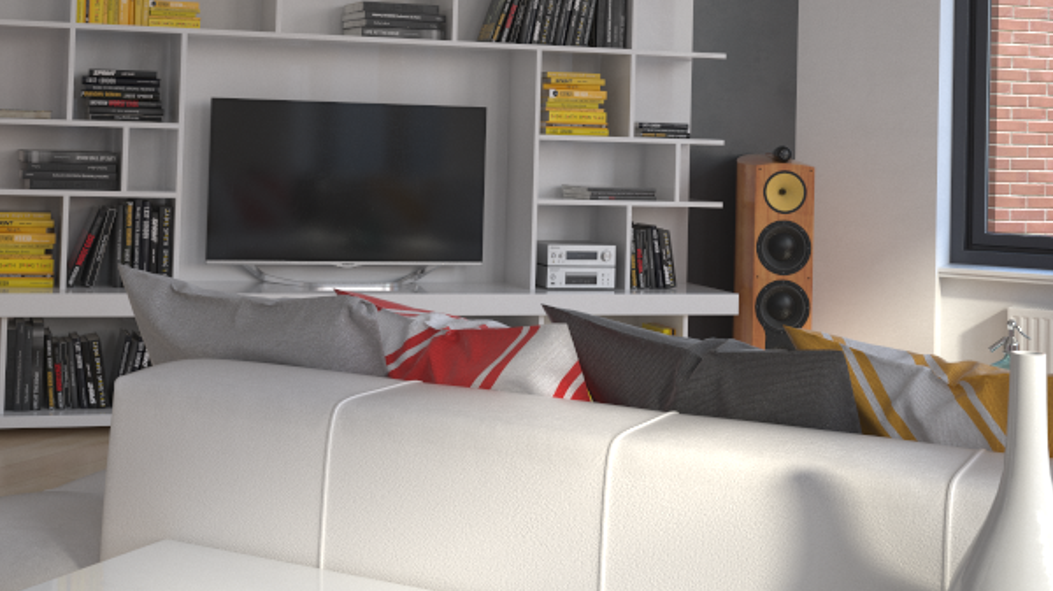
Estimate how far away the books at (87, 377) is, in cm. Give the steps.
Edge pixels: (85, 342), (90, 409)
Actual size ≈ 24.3 cm
Size in pixels = √((90 - 85)² + (409 - 342)²) = 67 px
Focal length ≈ 1560 px
Distance = focal length × actual size / size in pixels = 1560 × 24.3 / 67 = 565.8 cm
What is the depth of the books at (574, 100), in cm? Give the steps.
Edge pixels: (545, 102), (605, 100)
Actual size ≈ 24.3 cm
Size in pixels = √((605 - 545)² + (102 - 100)²) = 60 px
Distance = focal length × actual size / size in pixels = 1560 × 24.3 / 60 = 631.8 cm
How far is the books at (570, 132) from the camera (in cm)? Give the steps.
Edge pixels: (540, 130), (608, 131)
Actual size ≈ 27.7 cm
Size in pixels = √((608 - 540)² + (131 - 130)²) = 68 px
Distance = focal length × actual size / size in pixels = 1560 × 27.7 / 68 = 635.5 cm
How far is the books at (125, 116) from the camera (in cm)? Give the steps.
Edge pixels: (87, 115), (163, 116)
Actual size ≈ 28.1 cm
Size in pixels = √((163 - 87)² + (116 - 115)²) = 76 px
Distance = focal length × actual size / size in pixels = 1560 × 28.1 / 76 = 576.8 cm
